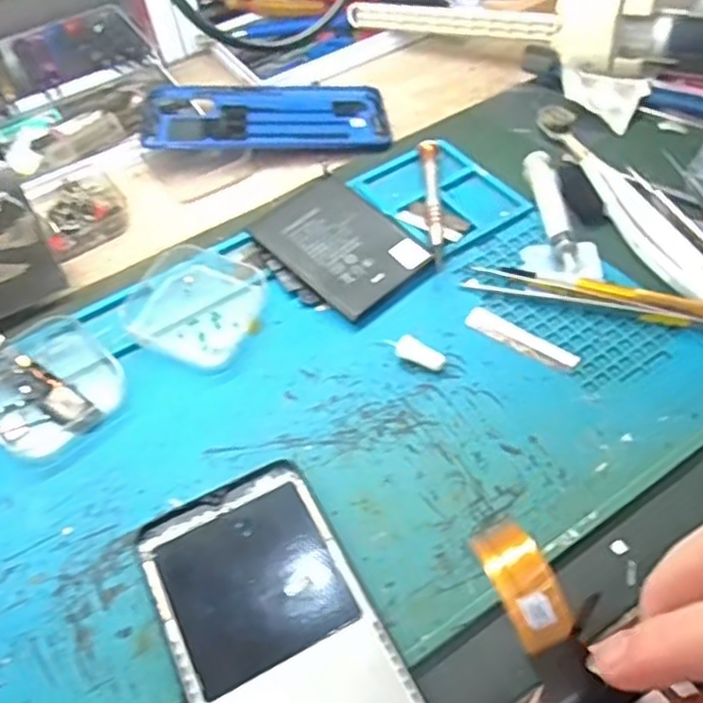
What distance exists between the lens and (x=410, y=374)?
0.342 m

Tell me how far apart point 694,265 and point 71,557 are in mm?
331

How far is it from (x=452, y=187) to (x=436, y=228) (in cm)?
5.2

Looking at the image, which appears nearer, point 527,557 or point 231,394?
point 527,557

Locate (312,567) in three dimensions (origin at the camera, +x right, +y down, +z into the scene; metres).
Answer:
(-0.015, 0.085, 0.278)

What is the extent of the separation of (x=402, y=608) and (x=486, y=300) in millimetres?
167

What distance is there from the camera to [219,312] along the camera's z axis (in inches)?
14.64

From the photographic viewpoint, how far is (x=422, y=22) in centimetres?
51.0

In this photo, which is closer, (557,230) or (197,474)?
(197,474)

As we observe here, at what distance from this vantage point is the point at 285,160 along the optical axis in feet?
1.508

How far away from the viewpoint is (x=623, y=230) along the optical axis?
39.1cm

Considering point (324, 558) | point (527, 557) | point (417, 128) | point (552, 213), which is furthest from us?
point (417, 128)

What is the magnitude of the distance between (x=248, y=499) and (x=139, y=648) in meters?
0.070

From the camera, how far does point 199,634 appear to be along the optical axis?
26.5 centimetres

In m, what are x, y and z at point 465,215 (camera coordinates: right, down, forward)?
(0.066, -0.078, 0.407)

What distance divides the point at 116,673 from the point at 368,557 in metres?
0.105

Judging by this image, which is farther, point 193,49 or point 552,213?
point 193,49

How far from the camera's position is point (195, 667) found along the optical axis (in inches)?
10.14

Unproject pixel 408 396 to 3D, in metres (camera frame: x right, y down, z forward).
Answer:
(0.027, 0.021, 0.335)

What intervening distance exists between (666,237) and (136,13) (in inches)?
17.24

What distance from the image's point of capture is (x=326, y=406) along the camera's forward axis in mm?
335

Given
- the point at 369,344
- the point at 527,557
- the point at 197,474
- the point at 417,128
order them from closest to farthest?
the point at 527,557
the point at 197,474
the point at 369,344
the point at 417,128

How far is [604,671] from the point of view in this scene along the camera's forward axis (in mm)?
180
